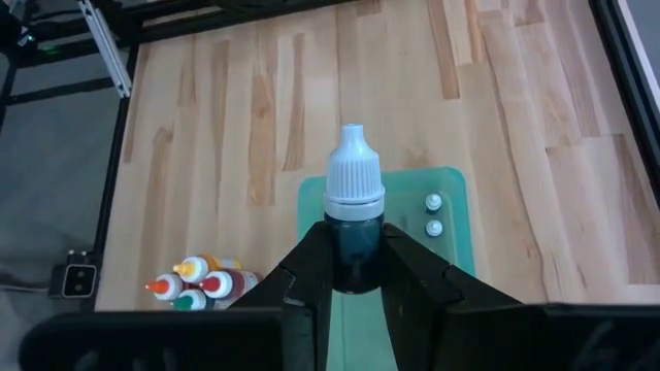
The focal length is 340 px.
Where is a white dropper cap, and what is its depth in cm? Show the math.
Pixel: (354, 183)
Opposite edges: (354, 124), (354, 221)
Apparent span = 221 - 124 = 97 px
Actual span ≈ 2.6 cm
Depth = focal length · actual span / apparent span = 340 · 2.6 / 97 = 9.1 cm
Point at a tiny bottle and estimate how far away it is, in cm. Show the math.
Pixel: (225, 283)
Opposite edges: (229, 270), (229, 298)
Apparent span = 298 - 270 = 28 px
Actual span ≈ 2.9 cm
Depth = focal length · actual span / apparent span = 340 · 2.9 / 28 = 35.2 cm
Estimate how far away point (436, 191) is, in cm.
42.3
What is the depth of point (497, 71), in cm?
45.3
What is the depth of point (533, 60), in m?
0.447
